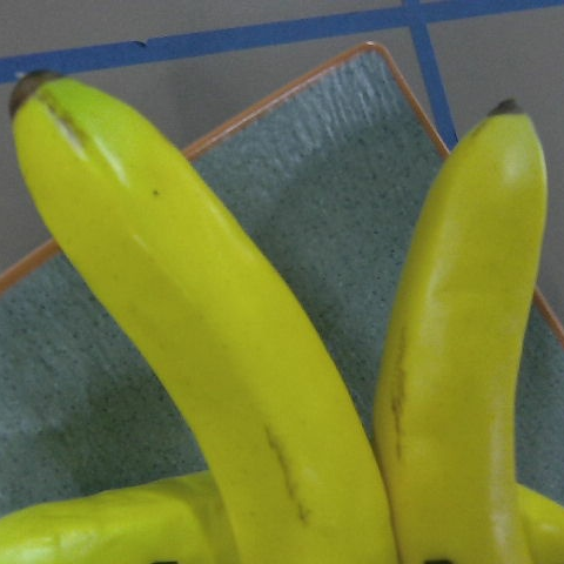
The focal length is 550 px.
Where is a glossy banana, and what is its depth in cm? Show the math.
Location: (452, 351)
Edge pixels: (388, 330), (523, 335)
Size in pixels = sqrt((523 - 388)**2 + (335 - 330)**2) = 135 px
Actual size ~ 3.3 cm
Distance = focal length * actual size / size in pixels = 550 * 3.3 / 135 = 13.4 cm
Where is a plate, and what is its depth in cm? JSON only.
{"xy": [21, 402], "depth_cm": 15.9}
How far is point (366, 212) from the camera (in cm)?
19.5
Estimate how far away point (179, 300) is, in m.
0.116
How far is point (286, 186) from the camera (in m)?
0.189
